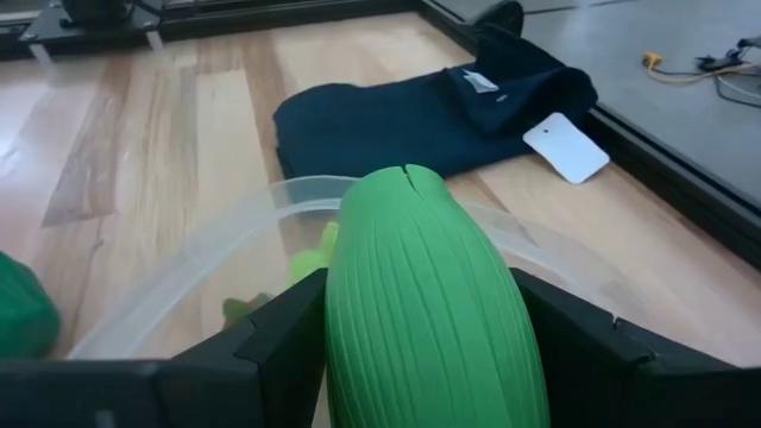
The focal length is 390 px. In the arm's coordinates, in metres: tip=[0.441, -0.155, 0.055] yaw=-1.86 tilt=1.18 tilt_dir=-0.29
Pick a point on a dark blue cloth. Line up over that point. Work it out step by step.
Dark blue cloth: pixel (419, 120)
Where the gripper would land: (419, 282)
Offset right in the picture ≈ 0.017 m
Offset up in the picture ≈ 0.188 m
Picture right, in the arm's axes = (cos(yaw), sin(yaw)) = (cos(-1.86), sin(-1.86)) = (-0.285, -0.958)
Picture up, in the arm's axes = (-sin(yaw), cos(yaw)) = (0.958, -0.285)
Move = offset right · picture right + offset up · picture up = 0.017 · (-0.285, -0.958) + 0.188 · (0.958, -0.285) = (0.175, -0.070) m
Goal = tip + move = (0.441, -0.155) + (0.175, -0.070) = (0.616, -0.225) m
Length of the move = √(0.175² + (-0.070)²) = 0.188 m
Lined up to begin with (within 0.02 m)? 0.188 ≥ 0.02, so no
